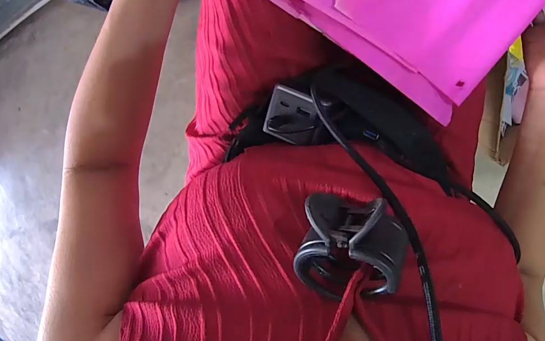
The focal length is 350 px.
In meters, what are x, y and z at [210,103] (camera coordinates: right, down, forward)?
(-0.067, -0.071, 0.358)

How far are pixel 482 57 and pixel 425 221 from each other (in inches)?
7.43

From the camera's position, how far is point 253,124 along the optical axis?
31.7cm

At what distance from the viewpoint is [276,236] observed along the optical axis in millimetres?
175

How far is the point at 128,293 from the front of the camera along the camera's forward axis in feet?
0.640

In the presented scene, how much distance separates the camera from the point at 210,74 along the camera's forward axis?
0.352 m

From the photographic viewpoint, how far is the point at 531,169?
0.283 m

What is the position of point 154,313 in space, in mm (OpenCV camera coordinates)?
(-64, 69, 158)

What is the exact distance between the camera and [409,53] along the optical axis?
28.4 cm

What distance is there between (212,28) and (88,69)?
137 millimetres

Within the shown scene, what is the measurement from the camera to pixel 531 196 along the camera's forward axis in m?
0.281

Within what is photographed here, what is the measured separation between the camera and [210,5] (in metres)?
0.329

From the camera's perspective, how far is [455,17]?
0.256m

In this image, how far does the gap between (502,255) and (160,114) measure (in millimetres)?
774

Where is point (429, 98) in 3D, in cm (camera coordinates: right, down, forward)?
(14.6, -7.1, 29.8)

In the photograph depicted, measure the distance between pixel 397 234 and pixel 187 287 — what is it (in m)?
0.111
